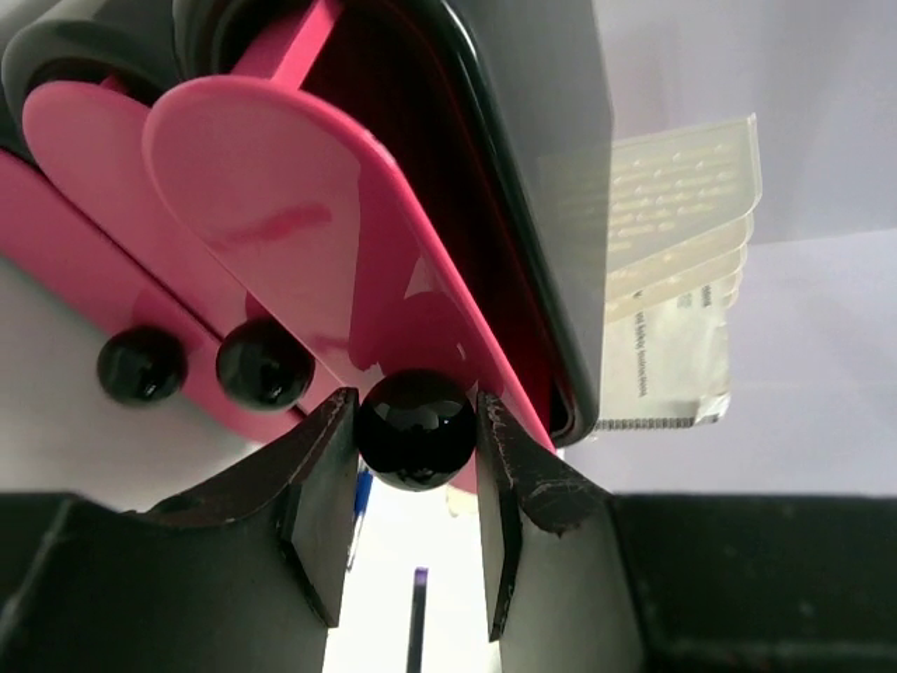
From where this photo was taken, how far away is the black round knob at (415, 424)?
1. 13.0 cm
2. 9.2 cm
1.
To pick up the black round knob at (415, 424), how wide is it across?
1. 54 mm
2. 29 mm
2.
